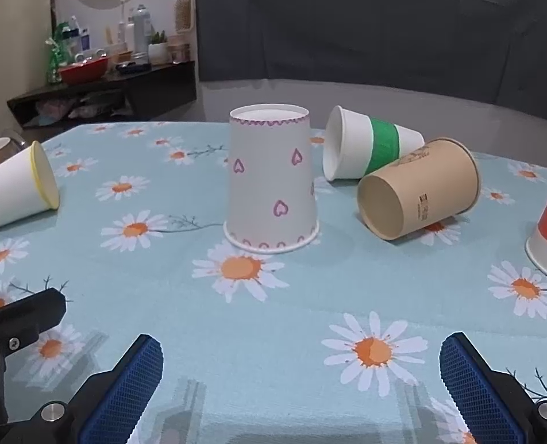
**Camera distance of the green-banded cup seen at (370, 143)?**
31.4 cm

**Camera distance of the brown cup seen at (419, 189)?**
23.4 cm

**Camera distance of the yellow-rimmed white cup seen at (11, 194)?**
26.8 cm

**Camera distance of the heart-print cup seen at (270, 180)?**
22.8 cm

